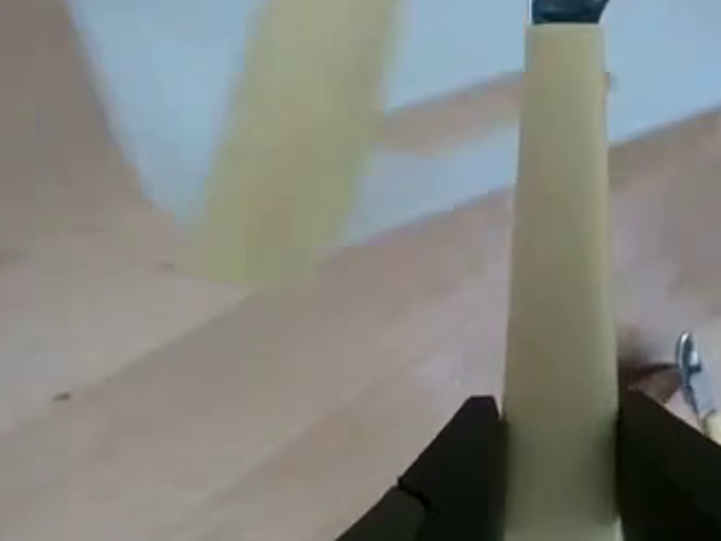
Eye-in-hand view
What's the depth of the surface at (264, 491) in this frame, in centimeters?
31 cm from the camera.
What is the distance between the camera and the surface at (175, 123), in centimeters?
Close to 19 cm.
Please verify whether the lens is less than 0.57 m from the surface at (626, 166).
yes
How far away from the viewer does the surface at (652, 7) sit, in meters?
0.23 m from the camera.
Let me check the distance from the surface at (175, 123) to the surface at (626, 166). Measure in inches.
I get 7 in.
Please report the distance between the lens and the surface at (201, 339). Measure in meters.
Approximately 0.24 m.
